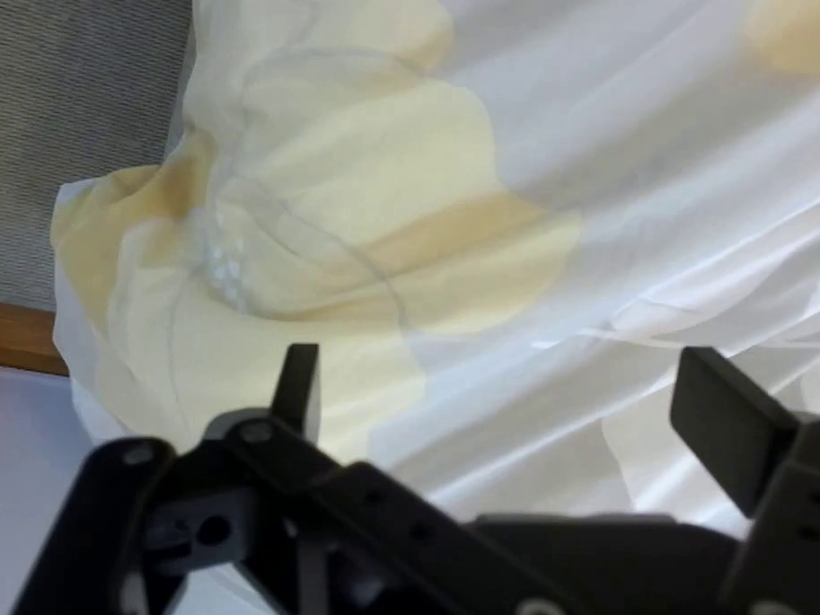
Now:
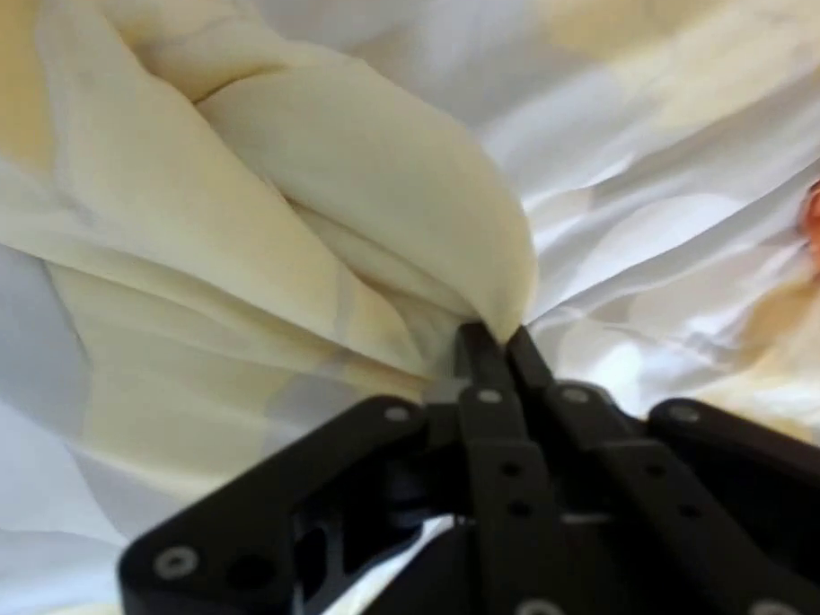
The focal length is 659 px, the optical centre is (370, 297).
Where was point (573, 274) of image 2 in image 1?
[811, 293]
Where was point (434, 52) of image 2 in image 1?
[651, 100]
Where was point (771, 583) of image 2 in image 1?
on the gripper
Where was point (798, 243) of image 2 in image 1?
out of view
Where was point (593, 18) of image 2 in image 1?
[813, 37]
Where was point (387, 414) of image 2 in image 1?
on the gripper
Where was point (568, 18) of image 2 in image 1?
[786, 42]
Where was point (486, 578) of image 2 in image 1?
on the gripper
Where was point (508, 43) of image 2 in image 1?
[725, 78]
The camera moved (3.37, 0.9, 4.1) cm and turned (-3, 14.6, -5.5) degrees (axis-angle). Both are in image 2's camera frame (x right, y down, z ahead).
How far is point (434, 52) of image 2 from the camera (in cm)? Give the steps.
Same point in image 1: (651, 100)
Lens distortion: small
Without the rotation = (651, 100) rotated by (3, -14.6, 5.5) degrees = (489, 96)
Parallax in x = 489 - 434 = 55 px
Pixels from centre = 489 - 370 = 119 px
Depth = (focal length * move right - pixels from centre * move ahead) / parallax = (659 * 3.37 - 119 * 4.1) / 55 = (2220.83 - 487.9) / 55 = 1732.93 / 55 = 31.5 cm
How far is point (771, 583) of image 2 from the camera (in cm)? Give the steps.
Same point in image 1: it moves with the camera, so can't triangulate
Estimated depth ~ 7.3 cm
